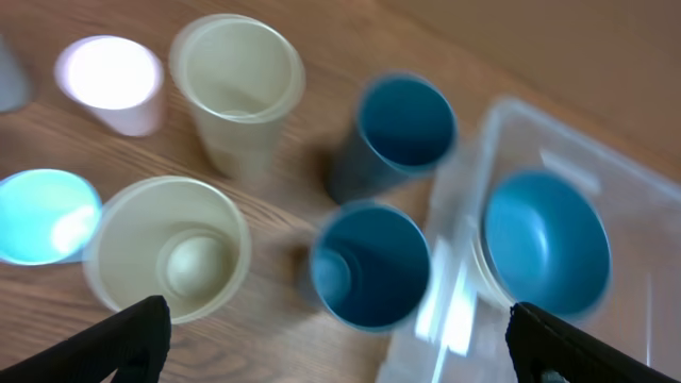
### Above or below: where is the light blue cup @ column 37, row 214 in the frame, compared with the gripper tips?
Above.

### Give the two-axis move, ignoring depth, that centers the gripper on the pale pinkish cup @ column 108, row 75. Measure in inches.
9 to the left, 1 up

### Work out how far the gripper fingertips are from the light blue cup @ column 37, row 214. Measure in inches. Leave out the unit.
14

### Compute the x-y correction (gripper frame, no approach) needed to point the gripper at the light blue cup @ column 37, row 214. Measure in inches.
11 to the left, 3 down

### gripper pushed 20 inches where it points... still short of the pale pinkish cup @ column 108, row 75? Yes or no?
No.

